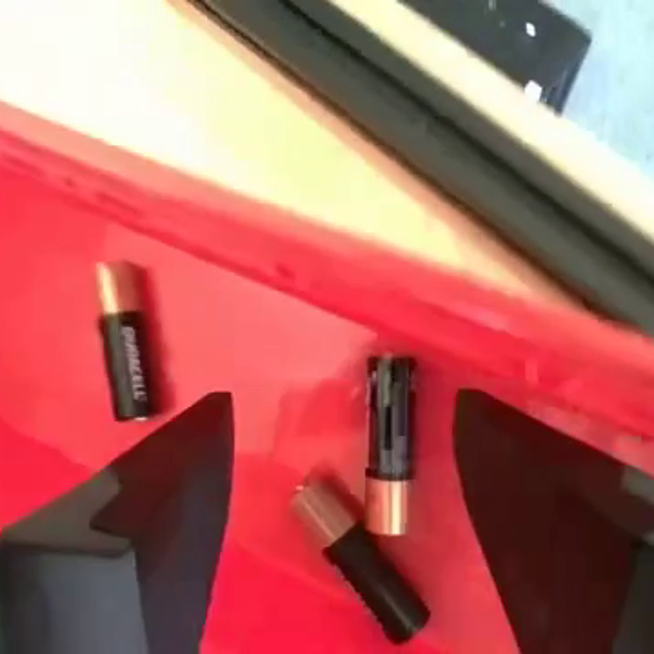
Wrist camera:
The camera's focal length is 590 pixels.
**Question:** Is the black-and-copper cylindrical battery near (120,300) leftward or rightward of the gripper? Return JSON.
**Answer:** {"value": "left"}

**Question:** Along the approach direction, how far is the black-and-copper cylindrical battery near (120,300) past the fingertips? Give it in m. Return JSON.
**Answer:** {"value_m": 0.077}

